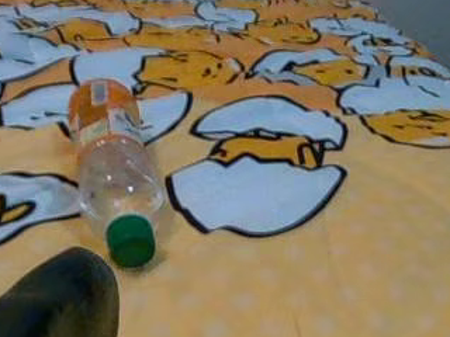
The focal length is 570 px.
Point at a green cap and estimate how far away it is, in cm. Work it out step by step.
Position in the image: (131, 242)
Endpoints: (124, 215), (137, 265)
Size in the image = sqrt((137 - 124)^2 + (265 - 215)^2) = 52 px
Real size: about 2.9 cm
Depth = focal length * real size / size in the image = 570 * 2.9 / 52 = 31.8 cm
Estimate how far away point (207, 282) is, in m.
0.316
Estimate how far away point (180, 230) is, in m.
0.358
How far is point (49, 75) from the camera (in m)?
0.599
